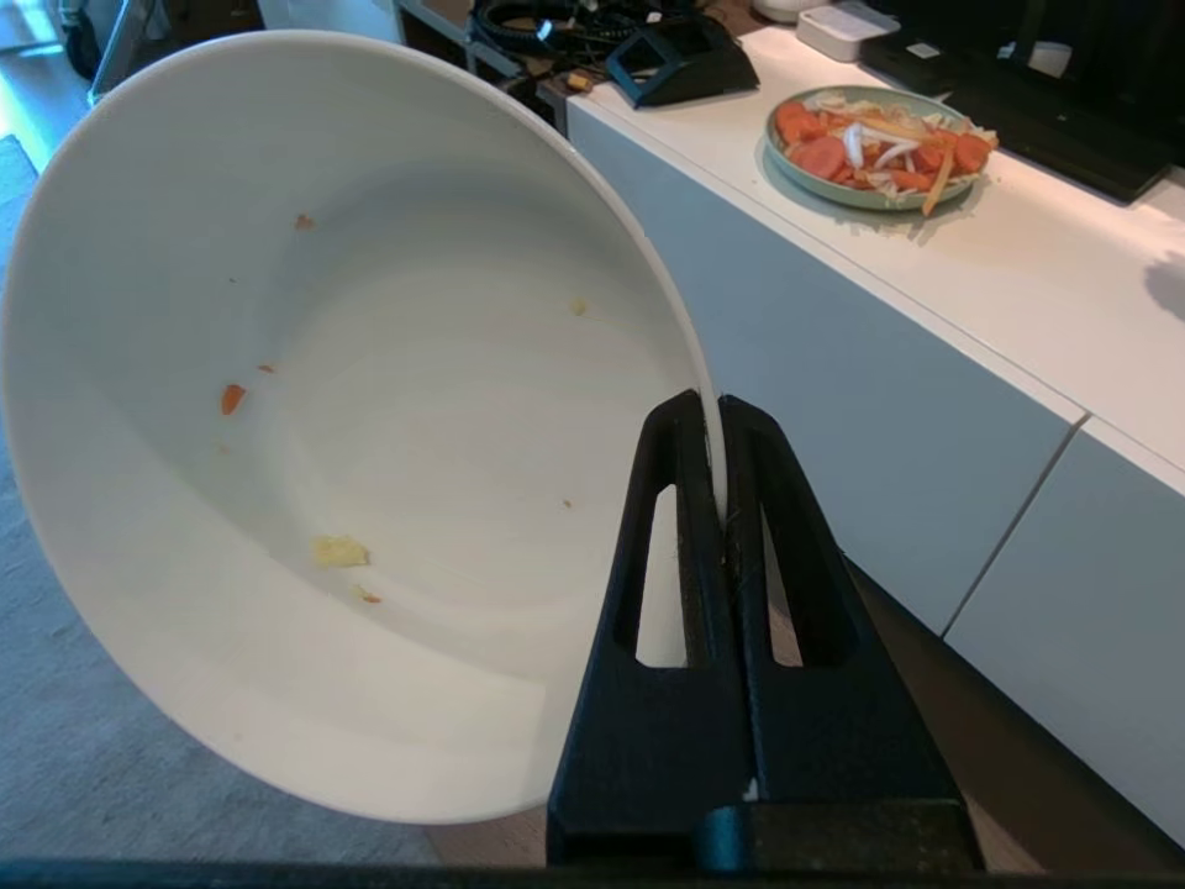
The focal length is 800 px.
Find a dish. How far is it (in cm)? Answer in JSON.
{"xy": [867, 143], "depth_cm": 65.1}
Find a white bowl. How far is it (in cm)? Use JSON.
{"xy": [465, 319], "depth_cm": 16.6}
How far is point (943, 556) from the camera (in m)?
0.687
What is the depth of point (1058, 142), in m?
0.727
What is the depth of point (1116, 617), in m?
0.570
